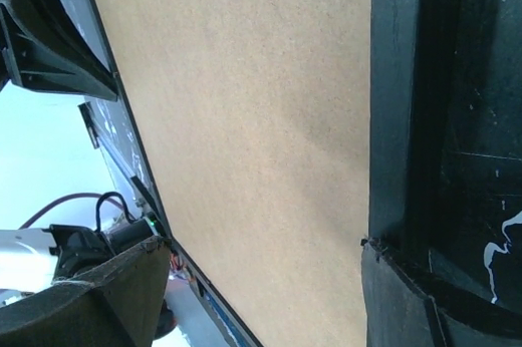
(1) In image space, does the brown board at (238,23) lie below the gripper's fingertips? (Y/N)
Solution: N.
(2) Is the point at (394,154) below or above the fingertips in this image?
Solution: The point at (394,154) appears above the fingertips in the image.
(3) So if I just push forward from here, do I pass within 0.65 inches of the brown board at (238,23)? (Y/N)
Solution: N
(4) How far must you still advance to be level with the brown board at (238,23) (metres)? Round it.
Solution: Still 0.09 metres.
